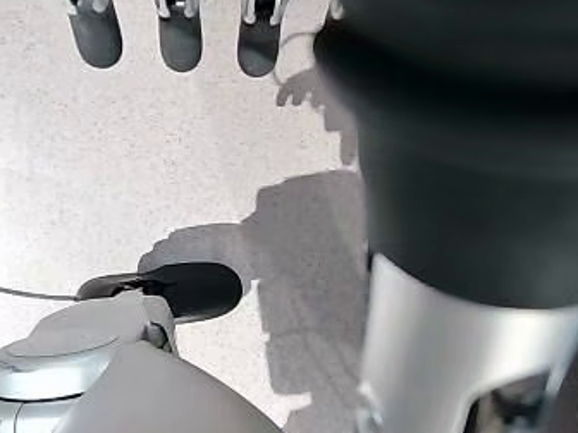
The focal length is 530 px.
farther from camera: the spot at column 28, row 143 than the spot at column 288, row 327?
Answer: Nope
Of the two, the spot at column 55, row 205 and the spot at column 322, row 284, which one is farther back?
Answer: spot at column 322, row 284
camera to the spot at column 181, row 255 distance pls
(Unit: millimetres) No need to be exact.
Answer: 587
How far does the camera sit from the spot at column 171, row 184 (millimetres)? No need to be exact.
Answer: 586
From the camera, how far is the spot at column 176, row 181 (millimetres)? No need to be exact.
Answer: 589
